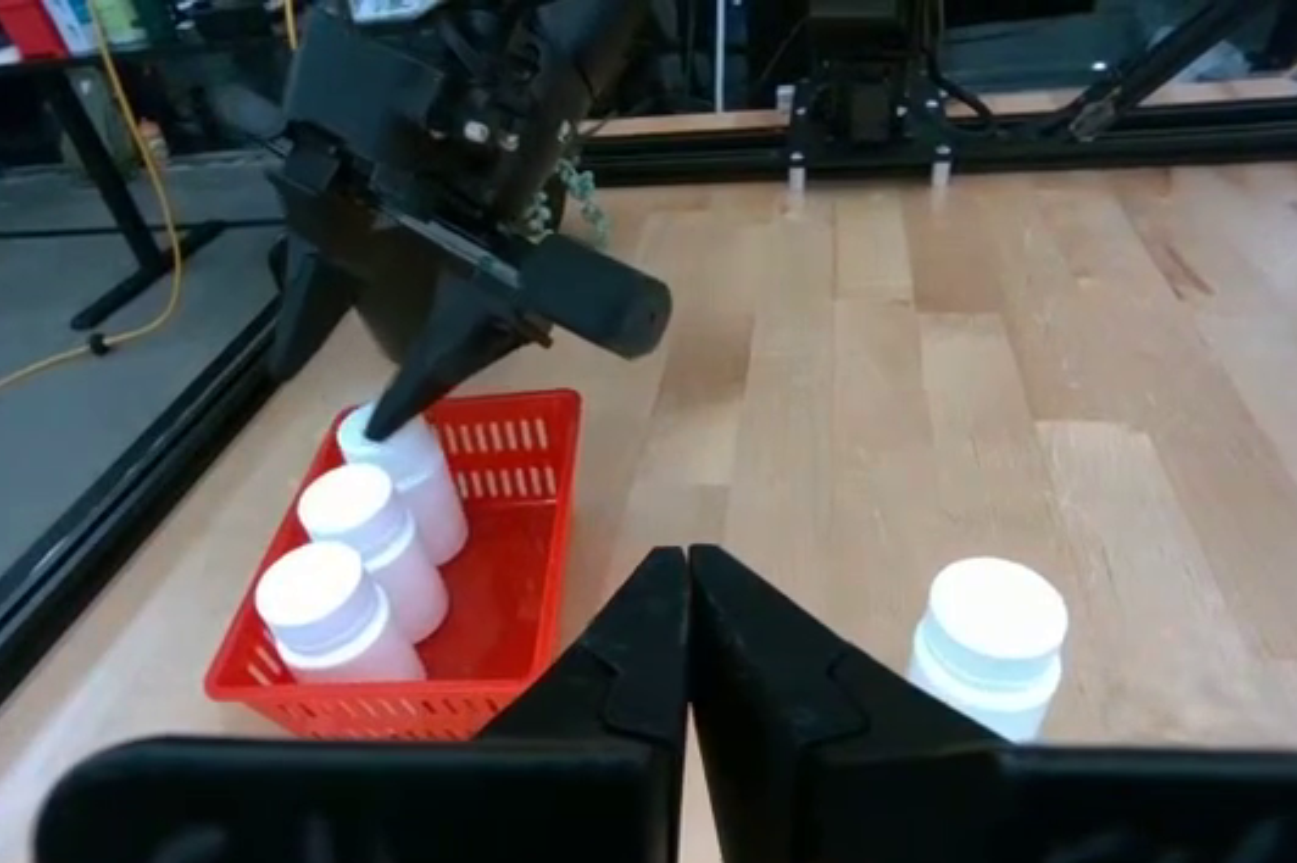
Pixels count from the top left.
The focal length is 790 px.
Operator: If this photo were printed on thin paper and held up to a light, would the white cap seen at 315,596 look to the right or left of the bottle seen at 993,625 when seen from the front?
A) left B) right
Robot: A) left
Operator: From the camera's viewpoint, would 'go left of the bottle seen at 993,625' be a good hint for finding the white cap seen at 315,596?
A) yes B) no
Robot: A) yes
